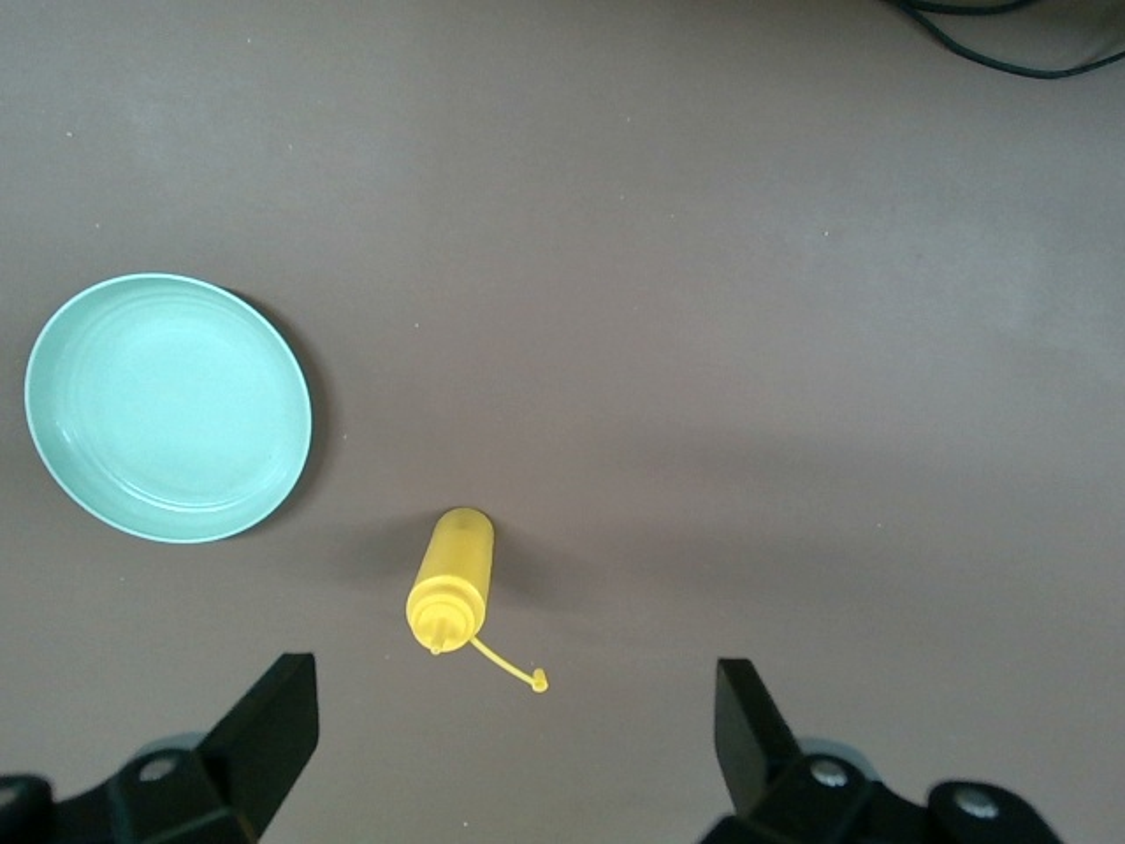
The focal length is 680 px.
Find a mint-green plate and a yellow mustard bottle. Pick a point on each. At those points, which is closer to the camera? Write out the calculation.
Mint-green plate: at (169, 414), depth: about 50.6 cm
Yellow mustard bottle: at (447, 602), depth: about 40.2 cm
Compare the depths: 40.2 < 50.6
Closer: yellow mustard bottle
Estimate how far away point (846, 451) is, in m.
0.55
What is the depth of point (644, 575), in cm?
56.5
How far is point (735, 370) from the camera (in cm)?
53.1
